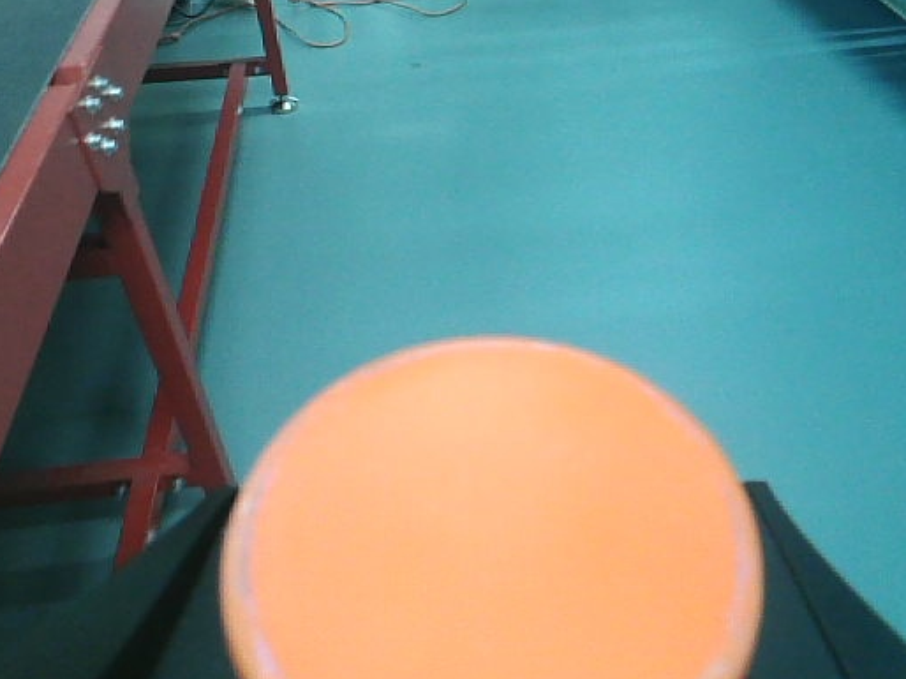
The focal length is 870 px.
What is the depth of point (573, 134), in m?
2.17
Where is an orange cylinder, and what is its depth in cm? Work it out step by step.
Position in the image: (490, 551)
Opposite edges: (224, 545), (757, 545)
Span in pixels = 757 − 224 = 533 px
True span ≈ 5.1 cm
Depth = focal length × true span / span in pixels = 870 × 5.1 / 533 = 8.3 cm
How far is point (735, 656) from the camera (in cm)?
7.5
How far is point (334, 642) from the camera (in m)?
0.08
